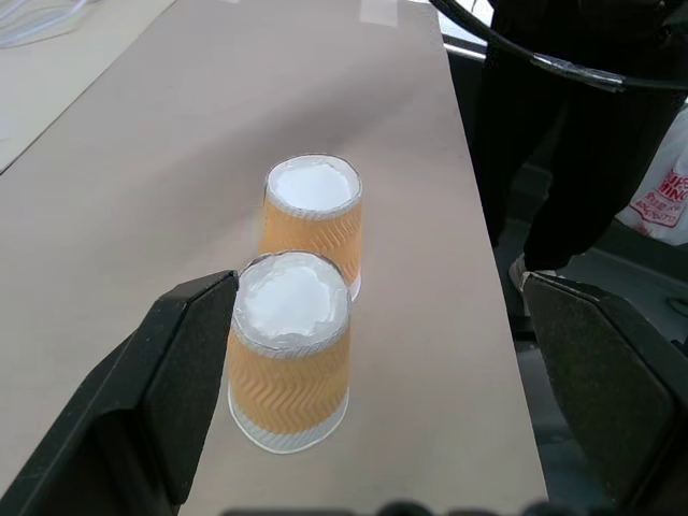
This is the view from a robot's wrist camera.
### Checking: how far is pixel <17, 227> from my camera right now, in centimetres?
Close to 28.9 cm.

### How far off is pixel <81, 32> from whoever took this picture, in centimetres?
Roughly 48.5 cm.

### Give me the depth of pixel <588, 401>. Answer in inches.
Pixel <588, 401> sits about 3.0 in away.

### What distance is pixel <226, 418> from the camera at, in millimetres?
Roughly 216 mm from the viewpoint.

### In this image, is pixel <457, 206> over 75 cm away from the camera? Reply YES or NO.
NO

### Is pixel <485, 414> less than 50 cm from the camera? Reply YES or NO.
YES

